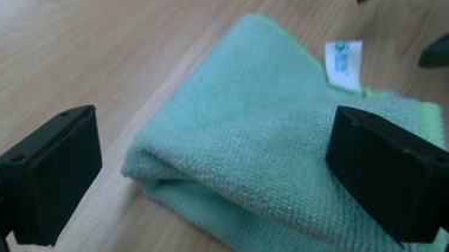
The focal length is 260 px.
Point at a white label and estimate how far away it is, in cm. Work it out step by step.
Pixel: (344, 64)
Edges: (326, 66), (360, 66)
Span in pixels = 360 - 326 = 34 px
Real span: about 2.1 cm
Distance from the camera = focal length * real span / span in pixels = 260 * 2.1 / 34 = 16.1 cm
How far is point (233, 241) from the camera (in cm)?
13.0
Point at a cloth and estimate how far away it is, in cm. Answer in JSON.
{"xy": [267, 139], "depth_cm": 10.0}
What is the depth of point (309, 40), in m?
0.194
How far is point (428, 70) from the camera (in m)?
0.194
